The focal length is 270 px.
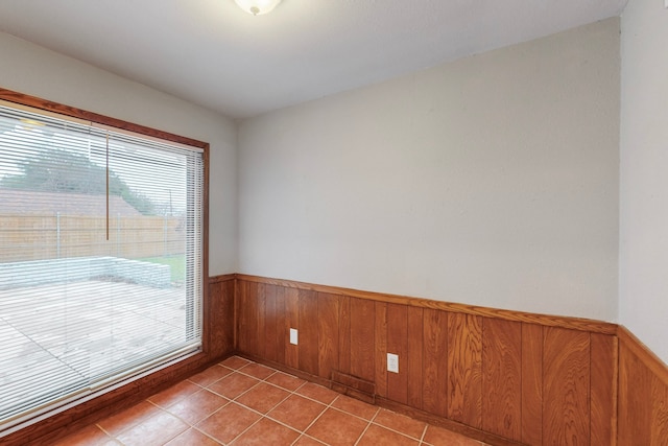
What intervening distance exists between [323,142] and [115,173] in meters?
1.56

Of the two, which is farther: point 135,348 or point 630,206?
point 135,348

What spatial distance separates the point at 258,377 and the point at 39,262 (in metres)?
1.73

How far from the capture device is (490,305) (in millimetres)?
1637

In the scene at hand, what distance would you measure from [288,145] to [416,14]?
1415mm

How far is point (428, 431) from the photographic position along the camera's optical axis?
172 centimetres

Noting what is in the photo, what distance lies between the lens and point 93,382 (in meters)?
1.84

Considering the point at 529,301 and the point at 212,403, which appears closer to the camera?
the point at 529,301

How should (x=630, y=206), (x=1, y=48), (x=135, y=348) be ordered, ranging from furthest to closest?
(x=135, y=348), (x=1, y=48), (x=630, y=206)

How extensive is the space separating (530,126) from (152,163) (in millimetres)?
2664

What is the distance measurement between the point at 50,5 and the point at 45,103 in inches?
23.3

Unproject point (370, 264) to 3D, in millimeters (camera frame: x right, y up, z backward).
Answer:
(272, -316, -2045)

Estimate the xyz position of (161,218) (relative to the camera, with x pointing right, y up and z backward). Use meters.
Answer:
(-1.44, 0.03, -2.26)

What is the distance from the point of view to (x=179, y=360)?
2.31 m

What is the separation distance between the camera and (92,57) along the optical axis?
5.72ft

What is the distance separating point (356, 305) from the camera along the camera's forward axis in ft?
6.86

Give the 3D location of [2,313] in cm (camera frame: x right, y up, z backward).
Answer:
(-185, -51, -151)

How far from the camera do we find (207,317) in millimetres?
2535

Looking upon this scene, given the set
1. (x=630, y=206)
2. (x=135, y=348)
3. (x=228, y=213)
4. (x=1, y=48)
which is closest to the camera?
(x=630, y=206)

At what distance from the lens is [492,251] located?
1633 millimetres

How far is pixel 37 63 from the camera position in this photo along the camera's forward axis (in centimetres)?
162

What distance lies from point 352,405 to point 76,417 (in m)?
1.80
